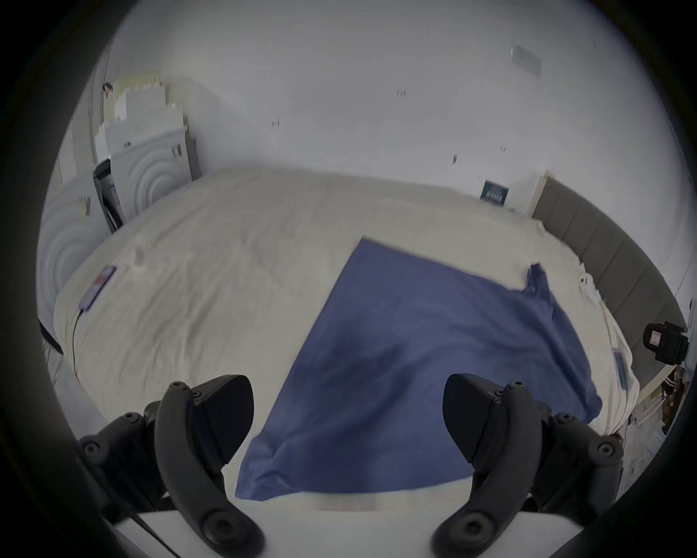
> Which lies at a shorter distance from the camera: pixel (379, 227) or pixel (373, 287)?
pixel (373, 287)
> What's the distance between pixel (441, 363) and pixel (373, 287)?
17.7 centimeters
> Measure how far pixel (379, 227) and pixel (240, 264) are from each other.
35.3 centimeters
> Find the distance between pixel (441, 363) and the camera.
27.0 centimeters
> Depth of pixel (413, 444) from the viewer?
18.7 centimeters
